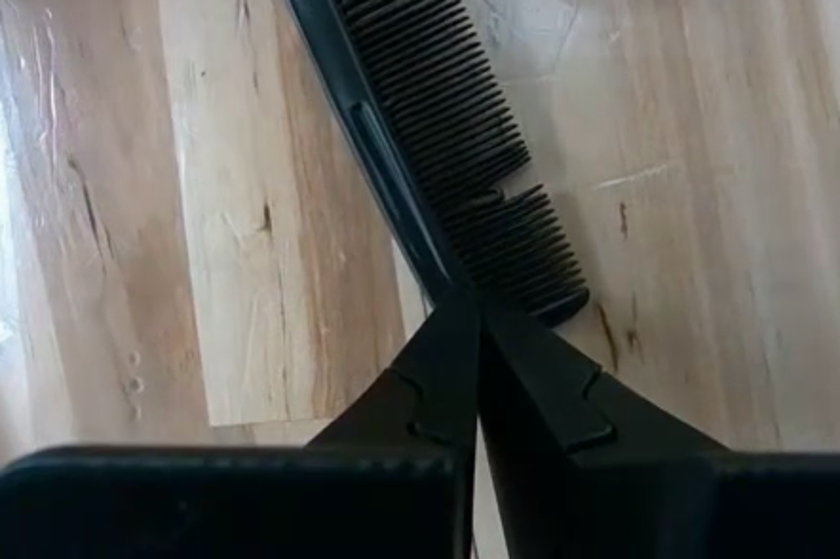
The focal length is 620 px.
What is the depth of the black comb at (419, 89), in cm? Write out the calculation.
Physical span ~ 2.6 cm
Endpoints: (343, 123), (485, 60)
Span in pixels = sqrt((485 - 343)**2 + (123 - 60)**2) = 155 px
Depth = focal length * physical span / span in pixels = 620 * 2.6 / 155 = 10.4 cm
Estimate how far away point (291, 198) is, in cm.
11.0
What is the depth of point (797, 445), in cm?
9.6
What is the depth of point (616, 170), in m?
0.101
